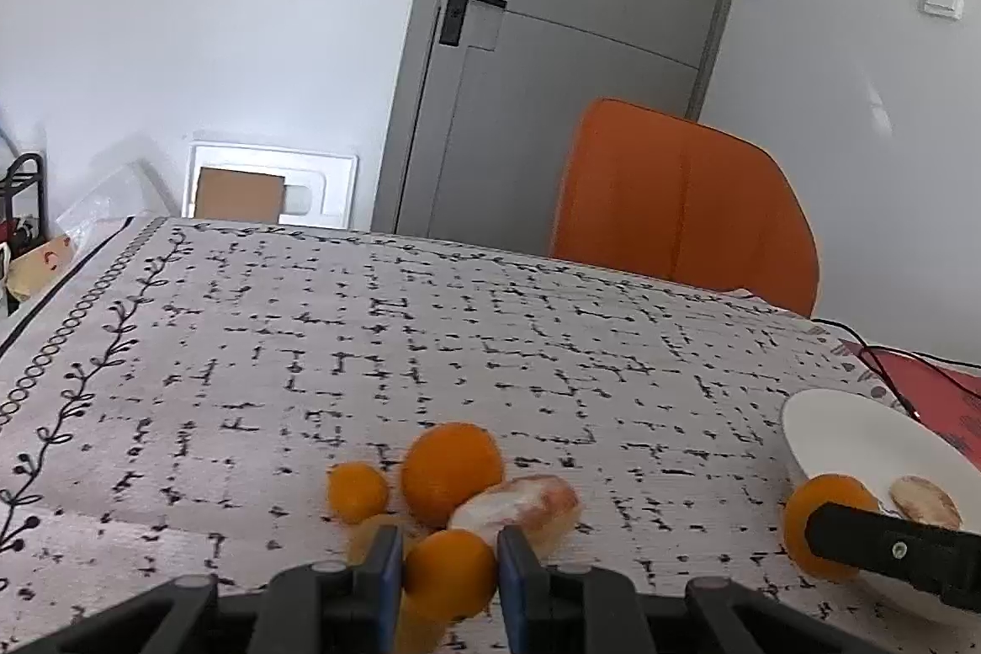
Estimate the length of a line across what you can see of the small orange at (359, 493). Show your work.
Physical size ≈ 2.4 cm
Opposite edges: (327, 493), (389, 493)
Size in pixels = 389 - 327 = 62 px
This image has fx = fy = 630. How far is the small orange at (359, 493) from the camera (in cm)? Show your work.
Distance from the camera = focal length · physical size / size in pixels = 630 · 2.4 / 62 = 24.4 cm
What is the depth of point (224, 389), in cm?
29.5
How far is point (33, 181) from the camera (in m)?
1.381
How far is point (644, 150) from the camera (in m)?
0.785
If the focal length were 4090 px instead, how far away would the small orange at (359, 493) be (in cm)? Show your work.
Distance from the camera = focal length · physical size / size in pixels = 4090 · 2.4 / 62 = 158.3 cm
